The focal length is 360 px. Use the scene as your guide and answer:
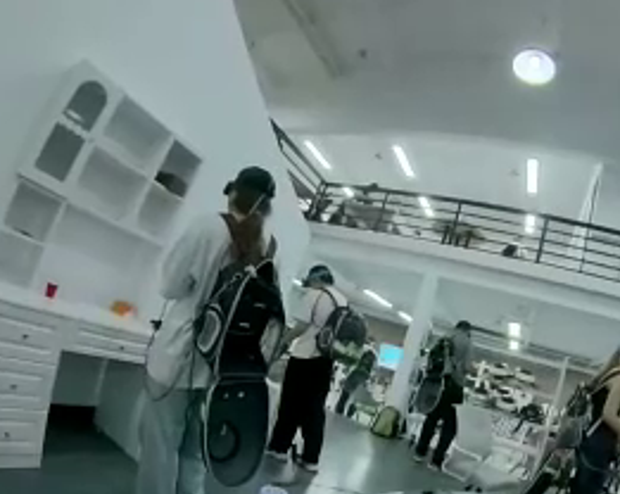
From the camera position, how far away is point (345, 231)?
5.304 metres

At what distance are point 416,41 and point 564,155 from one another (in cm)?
296.4

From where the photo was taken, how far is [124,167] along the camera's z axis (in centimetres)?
207.4

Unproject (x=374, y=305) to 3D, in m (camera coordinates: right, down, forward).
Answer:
(1.080, 0.994, 6.086)

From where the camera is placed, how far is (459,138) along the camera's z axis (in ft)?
17.854

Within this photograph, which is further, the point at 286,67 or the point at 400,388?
the point at 286,67

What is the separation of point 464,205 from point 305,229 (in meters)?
2.848

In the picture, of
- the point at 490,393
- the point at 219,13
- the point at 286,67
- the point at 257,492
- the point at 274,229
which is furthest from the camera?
the point at 286,67

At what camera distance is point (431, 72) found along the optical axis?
579.7 centimetres

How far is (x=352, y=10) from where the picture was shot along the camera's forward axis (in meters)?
5.474

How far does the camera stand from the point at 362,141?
6.834 metres

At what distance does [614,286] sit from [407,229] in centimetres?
314.9

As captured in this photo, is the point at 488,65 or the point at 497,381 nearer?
the point at 497,381

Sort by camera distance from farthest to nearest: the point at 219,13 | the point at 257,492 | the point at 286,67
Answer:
the point at 286,67 > the point at 219,13 > the point at 257,492

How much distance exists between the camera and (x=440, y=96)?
5.672 m

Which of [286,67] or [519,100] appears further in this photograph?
[286,67]

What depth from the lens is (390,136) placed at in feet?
20.130

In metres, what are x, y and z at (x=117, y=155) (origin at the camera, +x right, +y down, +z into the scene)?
(-1.070, -0.519, 2.022)

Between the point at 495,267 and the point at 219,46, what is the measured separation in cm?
362.5

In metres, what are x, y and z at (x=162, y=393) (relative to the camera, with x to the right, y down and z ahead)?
(-0.618, 0.558, 1.396)

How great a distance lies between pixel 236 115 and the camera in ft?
9.123

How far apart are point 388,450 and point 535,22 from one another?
597.5cm

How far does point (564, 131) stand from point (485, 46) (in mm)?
1784
